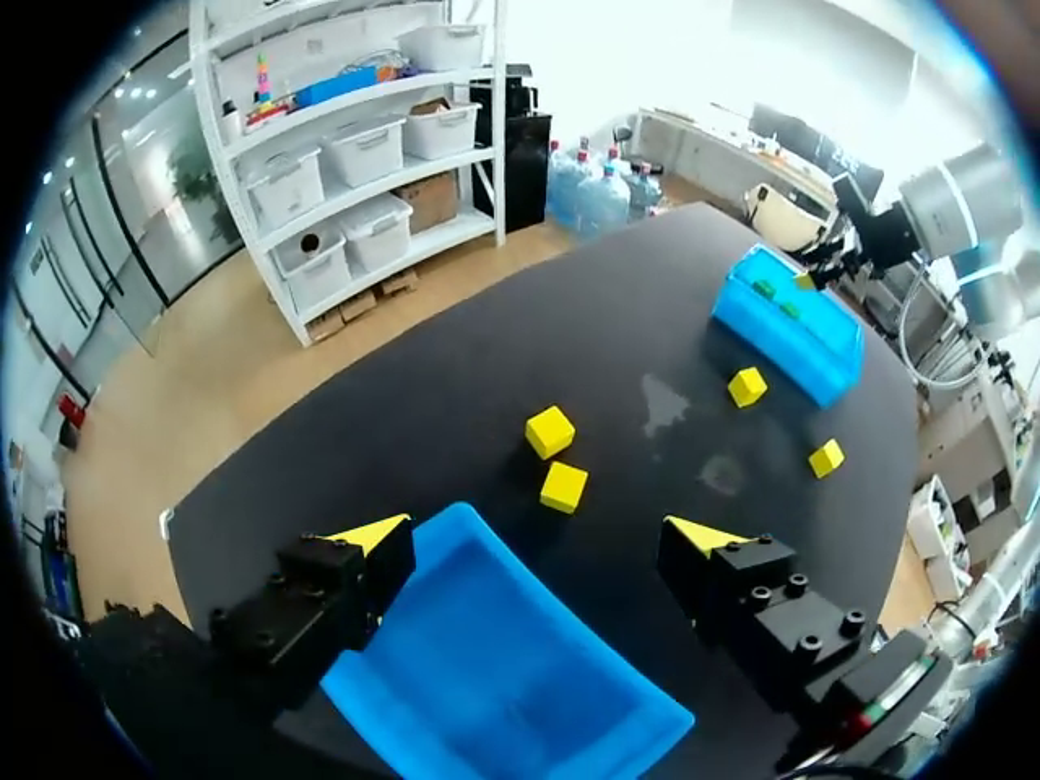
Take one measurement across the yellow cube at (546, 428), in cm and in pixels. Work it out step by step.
Real size ≈ 3.6 cm
Edges: (537, 415), (562, 449)
Size in pixels = √((562 - 537)² + (449 - 415)²) = 42 px
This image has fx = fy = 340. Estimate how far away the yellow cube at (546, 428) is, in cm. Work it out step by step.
Depth = focal length · real size / size in pixels = 340 · 3.6 / 42 = 29.1 cm
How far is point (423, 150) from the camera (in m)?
1.08
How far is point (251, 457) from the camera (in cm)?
27.8
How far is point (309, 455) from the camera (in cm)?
28.8
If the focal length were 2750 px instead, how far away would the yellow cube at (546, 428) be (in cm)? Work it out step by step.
Depth = focal length · real size / size in pixels = 2750 · 3.6 / 42 = 235.7 cm
